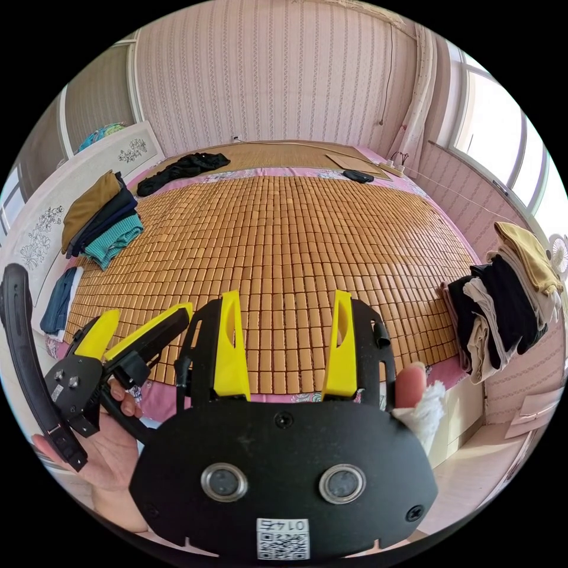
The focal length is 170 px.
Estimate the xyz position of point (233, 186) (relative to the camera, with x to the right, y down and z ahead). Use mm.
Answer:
(-231, -457, 634)

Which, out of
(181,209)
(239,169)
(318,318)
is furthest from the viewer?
(239,169)

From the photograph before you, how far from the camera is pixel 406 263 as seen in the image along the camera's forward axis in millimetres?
411

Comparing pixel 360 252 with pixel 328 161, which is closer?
pixel 360 252

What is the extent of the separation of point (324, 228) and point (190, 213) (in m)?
0.484

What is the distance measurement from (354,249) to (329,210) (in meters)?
0.192

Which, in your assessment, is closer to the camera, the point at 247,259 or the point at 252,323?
the point at 252,323

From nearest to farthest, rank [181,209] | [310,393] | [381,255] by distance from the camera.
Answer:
1. [310,393]
2. [381,255]
3. [181,209]

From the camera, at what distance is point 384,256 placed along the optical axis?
42.1 cm

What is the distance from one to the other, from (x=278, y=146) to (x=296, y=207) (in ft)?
3.352

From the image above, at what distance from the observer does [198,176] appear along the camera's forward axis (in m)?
0.742

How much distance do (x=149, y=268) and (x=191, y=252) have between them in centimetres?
13.9

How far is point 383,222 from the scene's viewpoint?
515mm

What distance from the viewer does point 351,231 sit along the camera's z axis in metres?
0.474

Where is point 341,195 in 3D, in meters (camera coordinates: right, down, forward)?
(0.229, -0.386, 0.600)

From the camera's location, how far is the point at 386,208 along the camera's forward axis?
57.2cm

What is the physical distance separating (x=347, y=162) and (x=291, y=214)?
0.793m

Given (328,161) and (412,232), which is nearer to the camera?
(412,232)

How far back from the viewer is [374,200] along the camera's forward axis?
1.970 ft

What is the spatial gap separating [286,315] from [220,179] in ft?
2.522

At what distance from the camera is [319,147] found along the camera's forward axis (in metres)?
1.080

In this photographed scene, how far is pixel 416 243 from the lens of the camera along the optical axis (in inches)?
18.29

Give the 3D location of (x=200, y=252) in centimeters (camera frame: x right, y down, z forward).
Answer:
(-23.5, -10.3, 41.7)
